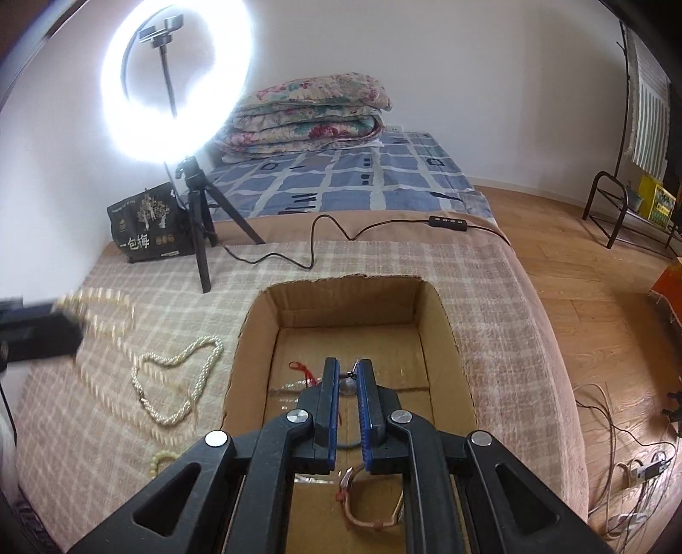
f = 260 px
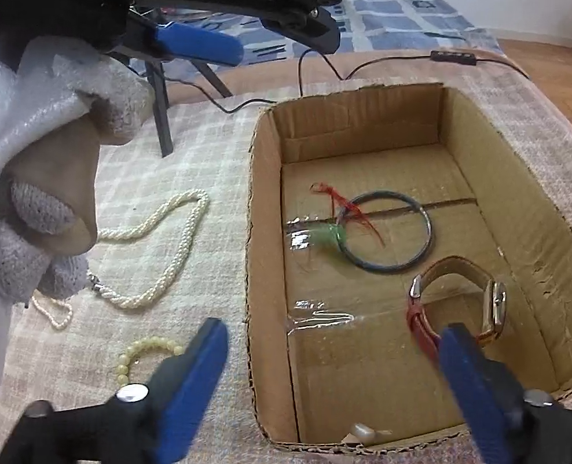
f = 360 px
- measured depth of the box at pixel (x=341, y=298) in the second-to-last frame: 27 centimetres.
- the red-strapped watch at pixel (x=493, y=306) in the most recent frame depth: 17 centimetres.
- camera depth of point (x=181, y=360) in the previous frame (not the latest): 27 centimetres.
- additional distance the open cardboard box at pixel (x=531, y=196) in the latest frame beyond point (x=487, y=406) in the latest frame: 12 centimetres.
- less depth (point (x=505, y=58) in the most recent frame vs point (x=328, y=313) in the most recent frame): Point (x=328, y=313) in the most recent frame.
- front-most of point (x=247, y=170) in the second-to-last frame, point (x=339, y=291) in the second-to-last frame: Point (x=339, y=291) in the second-to-last frame.
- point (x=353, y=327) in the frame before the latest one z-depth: 28 centimetres.
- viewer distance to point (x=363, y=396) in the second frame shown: 18 centimetres.
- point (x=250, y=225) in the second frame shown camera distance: 20 centimetres.
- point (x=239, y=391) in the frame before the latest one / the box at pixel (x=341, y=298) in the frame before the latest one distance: 13 centimetres.
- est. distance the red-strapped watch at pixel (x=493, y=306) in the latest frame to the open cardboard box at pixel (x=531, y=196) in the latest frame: 8 centimetres.
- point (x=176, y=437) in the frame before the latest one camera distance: 20 centimetres.
